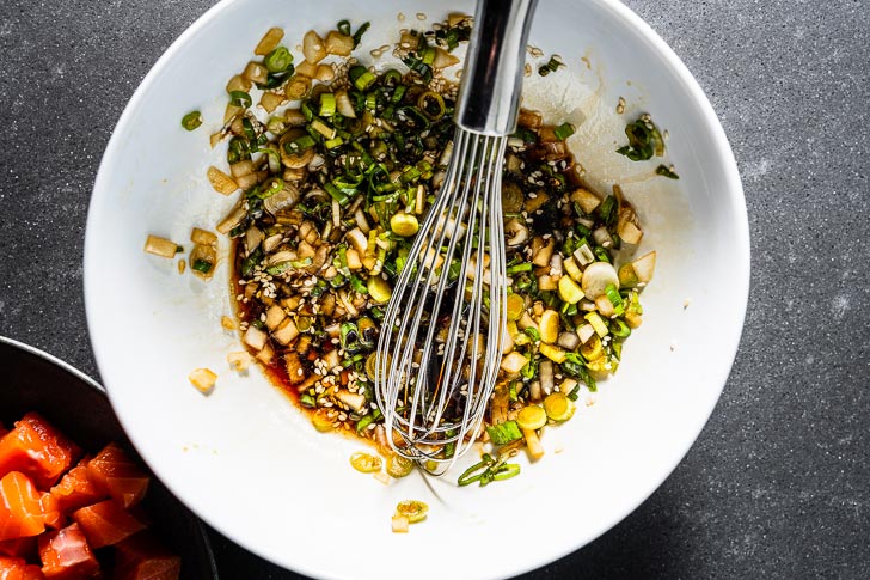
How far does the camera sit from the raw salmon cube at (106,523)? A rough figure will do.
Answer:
39 centimetres
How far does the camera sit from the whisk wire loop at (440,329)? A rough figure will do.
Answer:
40 centimetres
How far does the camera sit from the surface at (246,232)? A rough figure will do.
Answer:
39 centimetres
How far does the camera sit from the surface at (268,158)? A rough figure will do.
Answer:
39 centimetres
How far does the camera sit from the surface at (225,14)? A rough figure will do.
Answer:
35 centimetres
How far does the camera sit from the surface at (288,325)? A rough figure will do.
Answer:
40 centimetres
